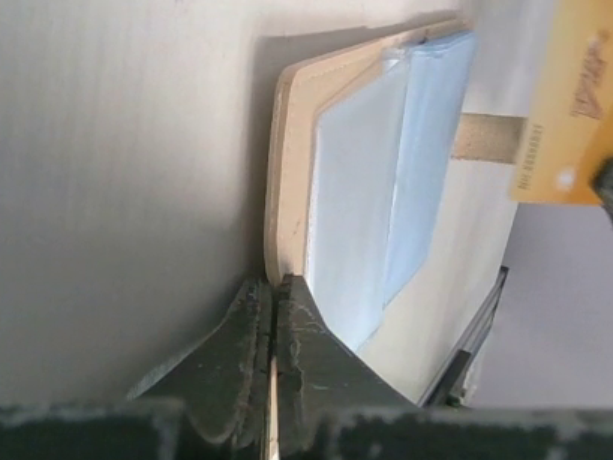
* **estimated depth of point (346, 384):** 8.6 cm
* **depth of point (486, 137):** 27.4 cm
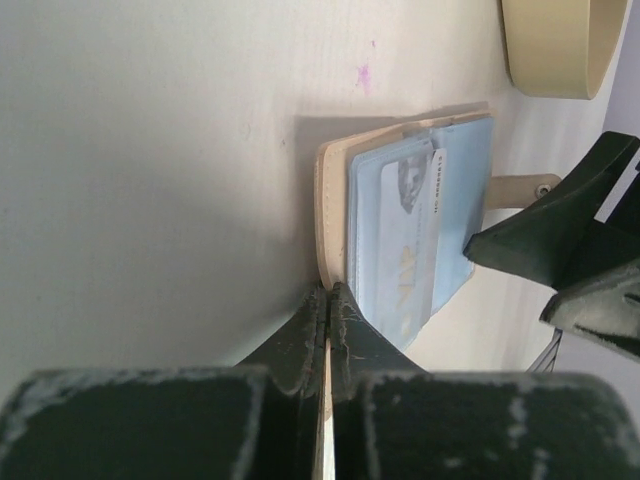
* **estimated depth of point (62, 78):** 8.0 cm
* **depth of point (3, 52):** 7.3 cm
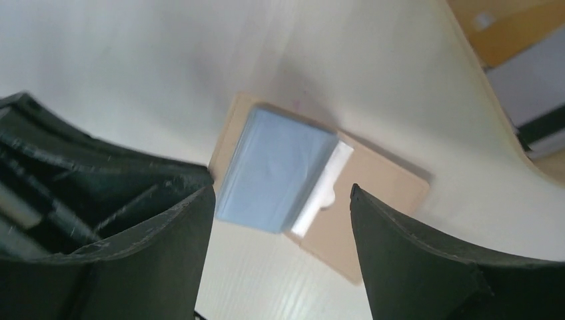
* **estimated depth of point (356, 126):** 21.5 cm
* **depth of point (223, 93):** 25.7 cm
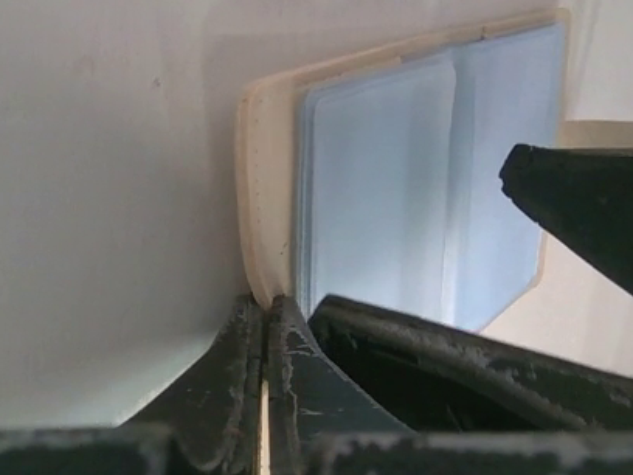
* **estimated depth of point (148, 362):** 13.5 cm
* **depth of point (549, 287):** 28.8 cm
